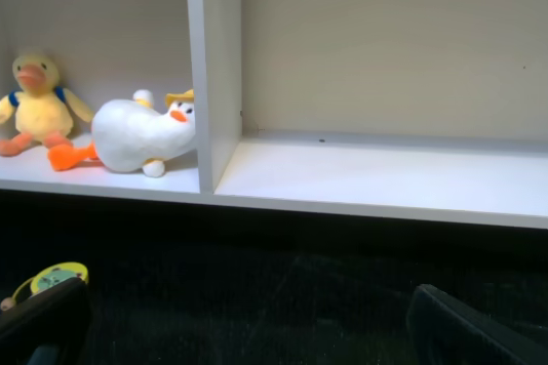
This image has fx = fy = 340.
Of the two ends of the x-interval covering the yellow duck plush at [40, 103] and the white goose plush at [141, 137], which, right or left, is set by the yellow duck plush at [40, 103]? Return JSON. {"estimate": "left"}
Measured horizontally, which side edge of the photo is a longer distance from the white goose plush at [141, 137]: left or right? Return JSON. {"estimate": "right"}
